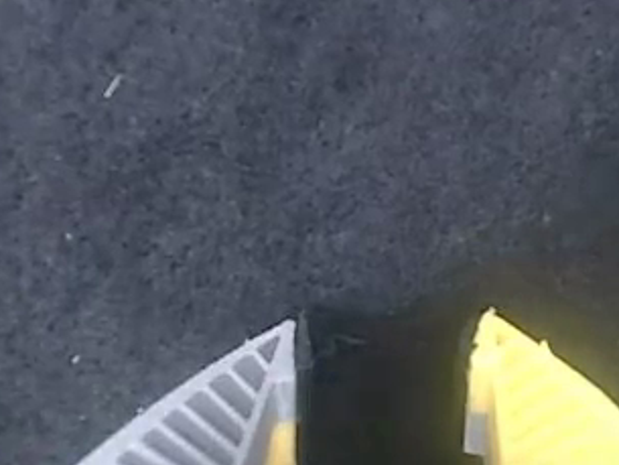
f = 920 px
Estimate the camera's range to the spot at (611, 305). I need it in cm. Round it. 12
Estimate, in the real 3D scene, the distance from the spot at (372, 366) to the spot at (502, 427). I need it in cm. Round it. 3
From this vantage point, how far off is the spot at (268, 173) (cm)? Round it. 12
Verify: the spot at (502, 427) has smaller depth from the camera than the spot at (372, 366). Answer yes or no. Yes
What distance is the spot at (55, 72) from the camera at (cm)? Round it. 12
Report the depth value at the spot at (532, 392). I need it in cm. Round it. 10
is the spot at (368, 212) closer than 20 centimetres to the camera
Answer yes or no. Yes
